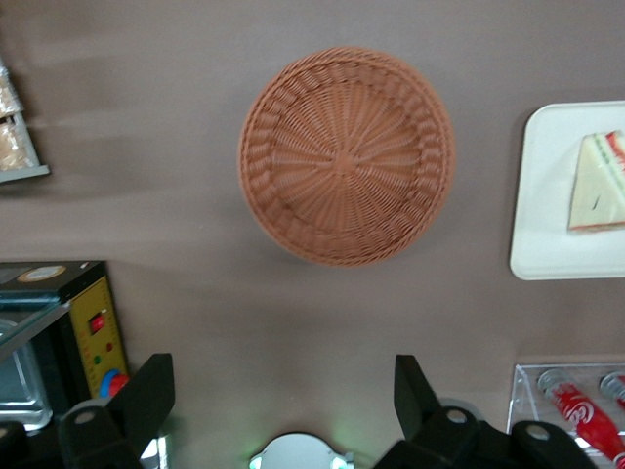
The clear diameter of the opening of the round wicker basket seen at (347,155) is 273 mm.
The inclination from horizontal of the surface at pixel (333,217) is 2 deg.
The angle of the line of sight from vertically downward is 17 deg.
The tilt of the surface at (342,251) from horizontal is 53 deg.
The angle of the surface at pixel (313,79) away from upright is 33 deg.
